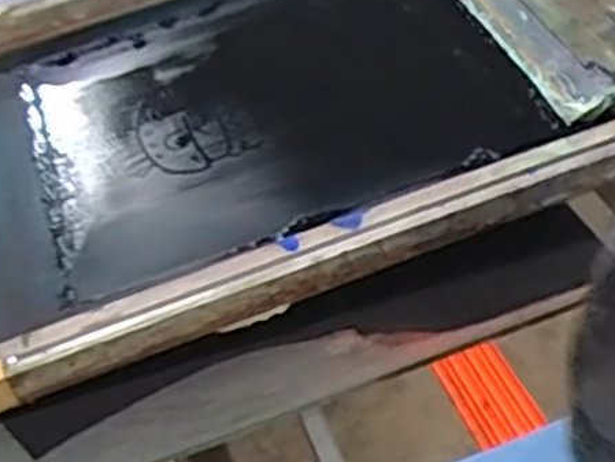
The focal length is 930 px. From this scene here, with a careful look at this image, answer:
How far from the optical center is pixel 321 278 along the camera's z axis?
0.505 meters

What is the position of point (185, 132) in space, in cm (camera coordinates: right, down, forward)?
(-8.2, -6.6, 62.5)

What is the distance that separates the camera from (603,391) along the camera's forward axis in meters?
0.227

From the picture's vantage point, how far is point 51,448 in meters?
0.502

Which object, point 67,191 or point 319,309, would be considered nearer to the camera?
point 319,309

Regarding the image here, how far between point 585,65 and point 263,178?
0.211 metres

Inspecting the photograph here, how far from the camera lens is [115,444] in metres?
0.487

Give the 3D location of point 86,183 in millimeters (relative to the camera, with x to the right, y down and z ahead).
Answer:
(-144, -32, 612)

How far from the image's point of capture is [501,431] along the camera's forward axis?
906 millimetres

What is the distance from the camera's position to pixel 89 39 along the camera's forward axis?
712 mm

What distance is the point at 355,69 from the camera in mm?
641

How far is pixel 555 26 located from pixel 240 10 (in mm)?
253

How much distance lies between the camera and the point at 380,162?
1.886 feet

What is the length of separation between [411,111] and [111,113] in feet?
0.698

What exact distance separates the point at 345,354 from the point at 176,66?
10.83 inches

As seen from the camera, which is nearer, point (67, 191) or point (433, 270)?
point (433, 270)

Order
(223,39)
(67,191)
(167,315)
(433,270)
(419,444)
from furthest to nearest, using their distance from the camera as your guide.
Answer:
(419,444)
(223,39)
(67,191)
(433,270)
(167,315)

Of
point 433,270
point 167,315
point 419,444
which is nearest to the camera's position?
point 167,315

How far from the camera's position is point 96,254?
570 mm

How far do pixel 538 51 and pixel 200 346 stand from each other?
28.7 cm

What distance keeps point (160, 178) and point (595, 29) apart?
0.951 ft

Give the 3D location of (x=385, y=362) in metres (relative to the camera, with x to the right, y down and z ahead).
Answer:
(0.042, 0.071, 0.512)

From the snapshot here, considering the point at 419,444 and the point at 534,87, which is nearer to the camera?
the point at 534,87
